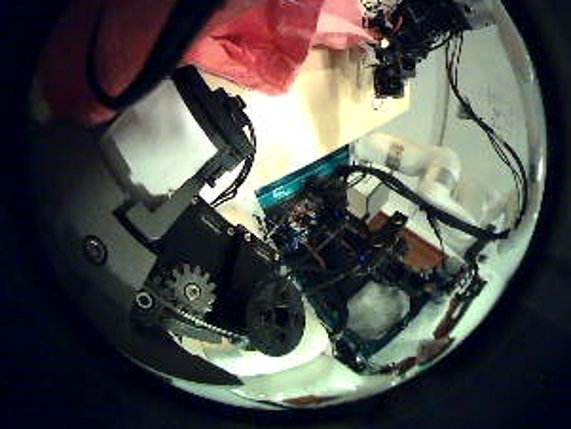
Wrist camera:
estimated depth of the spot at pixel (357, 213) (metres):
1.367
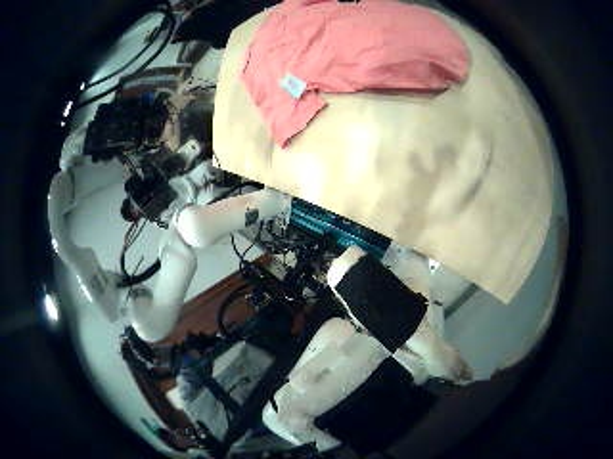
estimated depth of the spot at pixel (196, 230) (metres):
0.275
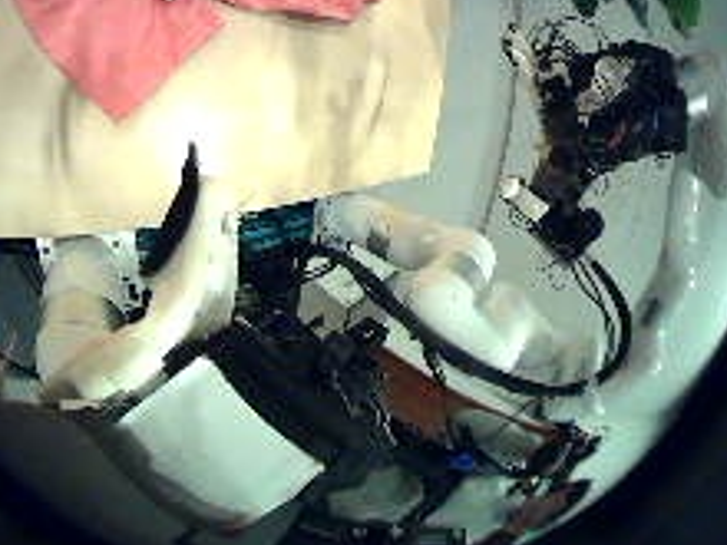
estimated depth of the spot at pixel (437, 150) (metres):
1.075
